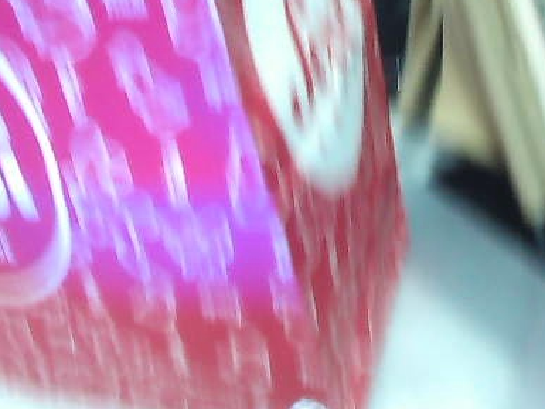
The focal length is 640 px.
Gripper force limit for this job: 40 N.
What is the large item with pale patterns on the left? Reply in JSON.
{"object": "printed package, possibly a box or bag"}
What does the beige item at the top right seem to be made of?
It looks like wood or cardboard, but the blur makes it hard to be sure.
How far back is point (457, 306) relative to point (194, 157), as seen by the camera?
0.099 m
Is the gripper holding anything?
No gripper can be clearly made out in this blurry view, so I can't tell whether it is holding anything.
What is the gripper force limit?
40 N
